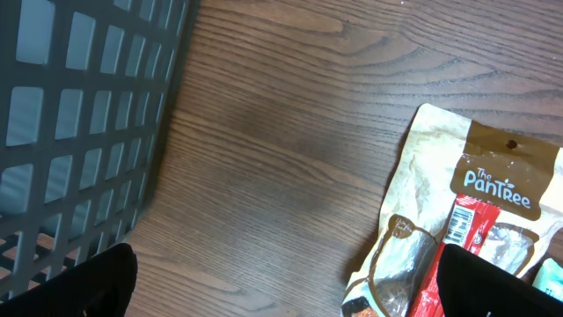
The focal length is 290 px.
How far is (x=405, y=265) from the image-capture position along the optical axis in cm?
25.4

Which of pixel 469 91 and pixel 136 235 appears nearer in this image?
pixel 469 91

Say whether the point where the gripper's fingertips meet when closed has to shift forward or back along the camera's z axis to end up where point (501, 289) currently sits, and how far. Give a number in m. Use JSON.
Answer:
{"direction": "back", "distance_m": 0.029}

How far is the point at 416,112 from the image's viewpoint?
24.8 cm

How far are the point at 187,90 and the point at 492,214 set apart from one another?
0.288m

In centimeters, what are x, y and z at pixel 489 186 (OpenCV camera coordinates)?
(16.5, 2.2, 22.6)

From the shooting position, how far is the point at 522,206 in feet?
0.730

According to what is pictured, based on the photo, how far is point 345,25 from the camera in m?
0.247

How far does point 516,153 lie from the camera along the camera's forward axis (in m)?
0.228

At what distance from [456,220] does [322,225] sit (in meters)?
0.115

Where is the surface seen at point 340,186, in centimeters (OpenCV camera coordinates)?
(5.6, 2.6, 27.1)

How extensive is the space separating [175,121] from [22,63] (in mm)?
181

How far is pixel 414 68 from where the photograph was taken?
9.57 inches

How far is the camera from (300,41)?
10.06 inches

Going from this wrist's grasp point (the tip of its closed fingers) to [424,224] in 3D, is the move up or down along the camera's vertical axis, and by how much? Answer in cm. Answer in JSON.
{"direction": "down", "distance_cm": 2.3}

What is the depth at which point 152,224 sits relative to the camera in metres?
0.314

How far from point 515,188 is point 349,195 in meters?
0.130

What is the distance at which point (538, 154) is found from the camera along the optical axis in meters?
0.227

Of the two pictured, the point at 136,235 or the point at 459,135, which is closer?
the point at 459,135

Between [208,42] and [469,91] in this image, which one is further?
[208,42]

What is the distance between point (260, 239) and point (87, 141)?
0.612 ft

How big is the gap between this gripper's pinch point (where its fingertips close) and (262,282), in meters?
0.230

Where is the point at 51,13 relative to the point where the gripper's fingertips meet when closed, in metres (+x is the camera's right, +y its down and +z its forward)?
(-0.091, -0.092, 0.018)

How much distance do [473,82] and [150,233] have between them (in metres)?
0.350

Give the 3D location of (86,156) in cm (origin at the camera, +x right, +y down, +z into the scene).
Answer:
(-11.3, -0.2, 16.4)

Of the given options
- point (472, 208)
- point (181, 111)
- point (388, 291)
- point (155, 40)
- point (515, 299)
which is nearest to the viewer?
point (515, 299)

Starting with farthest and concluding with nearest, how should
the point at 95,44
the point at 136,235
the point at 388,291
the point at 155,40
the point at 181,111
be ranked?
the point at 136,235 > the point at 181,111 > the point at 388,291 > the point at 155,40 > the point at 95,44
